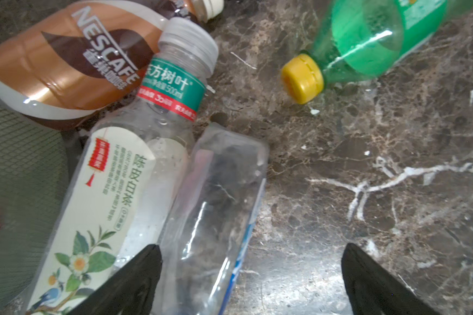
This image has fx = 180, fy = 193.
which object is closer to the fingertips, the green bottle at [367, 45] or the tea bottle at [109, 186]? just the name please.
the tea bottle
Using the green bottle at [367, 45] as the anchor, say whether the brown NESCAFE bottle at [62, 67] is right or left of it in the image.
left
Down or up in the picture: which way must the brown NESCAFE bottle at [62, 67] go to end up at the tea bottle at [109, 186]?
down
